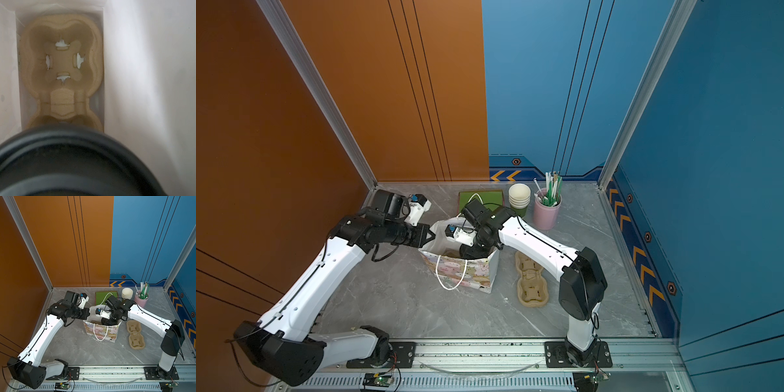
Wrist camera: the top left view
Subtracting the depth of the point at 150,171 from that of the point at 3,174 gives -1.0 inches.
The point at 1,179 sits 2.1 inches from the camera.
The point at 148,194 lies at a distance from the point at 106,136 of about 1.2 inches.
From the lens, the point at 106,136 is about 3.0 inches away.
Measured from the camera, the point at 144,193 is 3.1 inches away.
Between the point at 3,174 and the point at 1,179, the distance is 0.1 inches.
